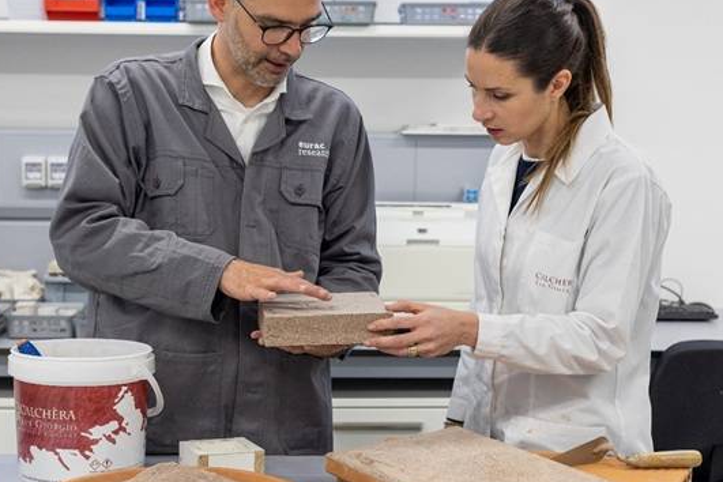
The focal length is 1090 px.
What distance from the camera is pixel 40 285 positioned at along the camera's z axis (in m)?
3.16

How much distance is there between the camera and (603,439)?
155 centimetres

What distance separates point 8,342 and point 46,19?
1.00 meters

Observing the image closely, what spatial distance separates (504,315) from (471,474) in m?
0.41

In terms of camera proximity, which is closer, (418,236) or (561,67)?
(561,67)

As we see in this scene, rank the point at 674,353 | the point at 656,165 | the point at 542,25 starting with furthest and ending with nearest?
the point at 656,165 > the point at 674,353 > the point at 542,25

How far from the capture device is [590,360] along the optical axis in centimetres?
161

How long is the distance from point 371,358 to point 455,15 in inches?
41.9

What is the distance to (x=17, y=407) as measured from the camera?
4.75 ft

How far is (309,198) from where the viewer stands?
187cm

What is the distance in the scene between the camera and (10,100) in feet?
11.0

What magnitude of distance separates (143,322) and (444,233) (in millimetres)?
1342

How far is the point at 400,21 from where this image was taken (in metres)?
3.22

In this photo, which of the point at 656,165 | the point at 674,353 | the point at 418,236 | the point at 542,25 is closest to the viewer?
the point at 542,25

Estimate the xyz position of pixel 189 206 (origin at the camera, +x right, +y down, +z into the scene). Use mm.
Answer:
(-282, -57, 1799)

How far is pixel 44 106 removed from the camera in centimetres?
338

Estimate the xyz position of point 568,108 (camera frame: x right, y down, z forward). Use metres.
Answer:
(0.34, -0.22, 1.80)

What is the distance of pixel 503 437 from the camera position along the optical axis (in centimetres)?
175

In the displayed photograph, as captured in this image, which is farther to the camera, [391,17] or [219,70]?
[391,17]

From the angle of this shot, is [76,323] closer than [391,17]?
Yes

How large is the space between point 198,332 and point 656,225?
748mm

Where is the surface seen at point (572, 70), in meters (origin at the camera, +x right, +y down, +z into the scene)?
(0.34, -0.27, 1.75)

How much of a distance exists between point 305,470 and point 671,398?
1.26 m
